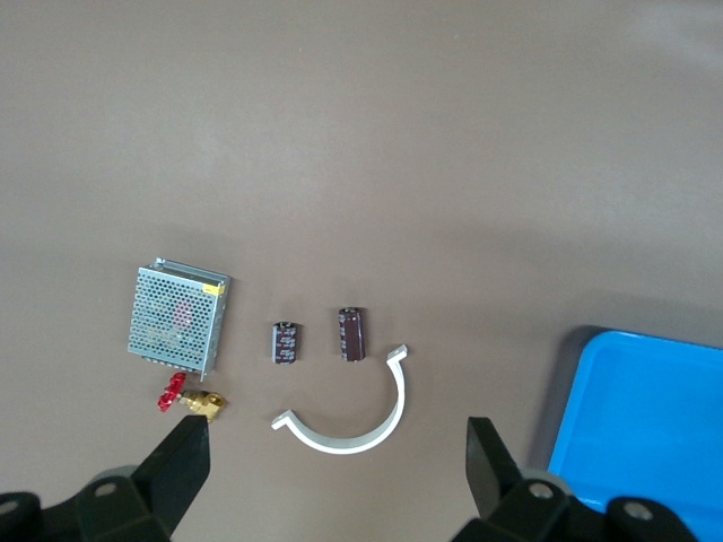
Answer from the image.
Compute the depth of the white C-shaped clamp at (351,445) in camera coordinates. 56.5 centimetres.
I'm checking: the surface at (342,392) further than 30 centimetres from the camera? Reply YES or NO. YES.
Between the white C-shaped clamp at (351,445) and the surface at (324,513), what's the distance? 12.3 centimetres.
